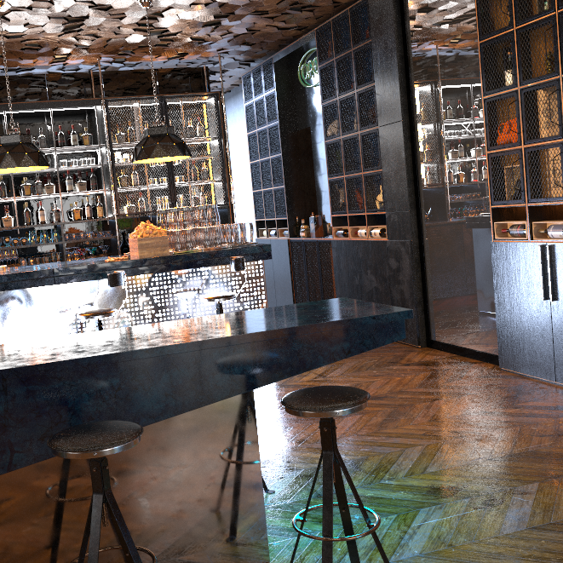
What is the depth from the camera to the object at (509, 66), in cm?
588.6
